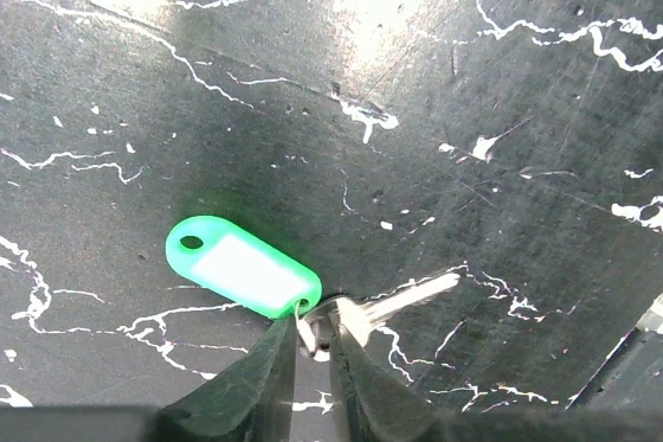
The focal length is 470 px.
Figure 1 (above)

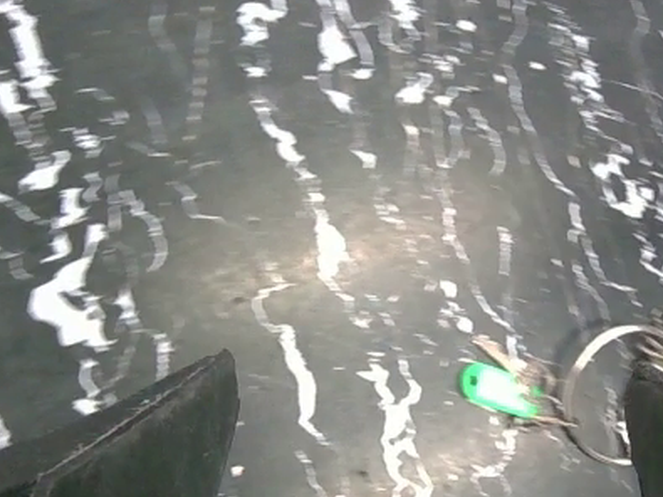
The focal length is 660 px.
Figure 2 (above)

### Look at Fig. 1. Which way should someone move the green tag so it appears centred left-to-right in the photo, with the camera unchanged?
Right

